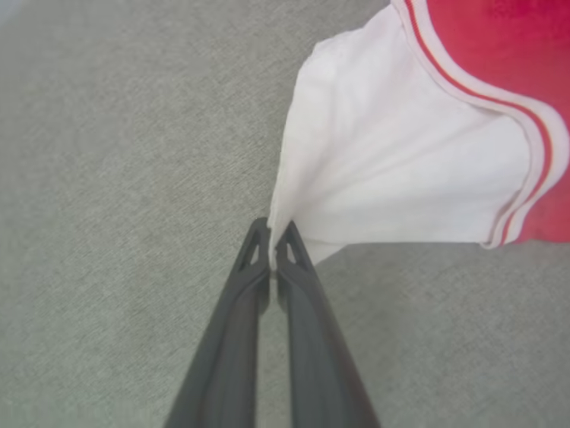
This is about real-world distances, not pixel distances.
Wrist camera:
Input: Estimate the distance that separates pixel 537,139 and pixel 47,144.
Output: 28.6 cm
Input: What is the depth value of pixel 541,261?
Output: 14.8 cm
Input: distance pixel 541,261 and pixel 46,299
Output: 28.1 cm
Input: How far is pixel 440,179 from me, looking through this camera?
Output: 13.5 cm
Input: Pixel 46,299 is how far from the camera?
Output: 17.3 cm
